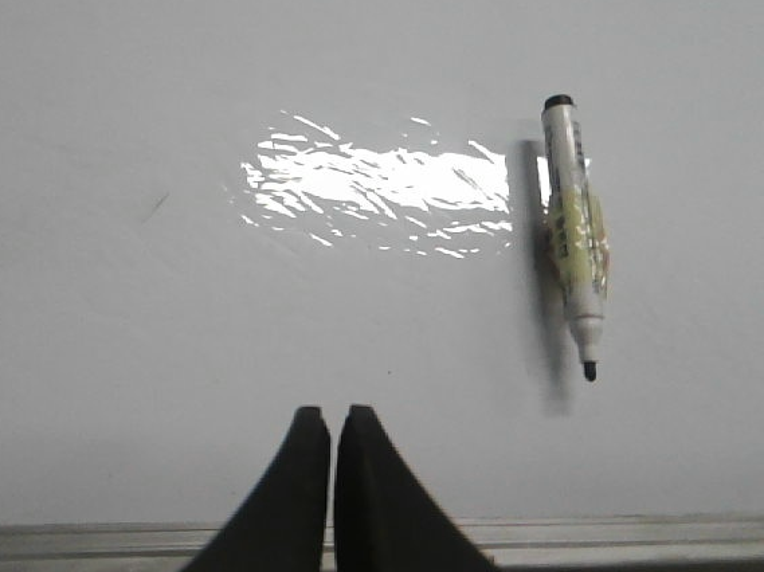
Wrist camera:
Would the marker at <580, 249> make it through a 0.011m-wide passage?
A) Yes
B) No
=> B
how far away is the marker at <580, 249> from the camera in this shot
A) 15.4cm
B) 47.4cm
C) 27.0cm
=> C
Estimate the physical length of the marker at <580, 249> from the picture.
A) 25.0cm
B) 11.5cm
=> B
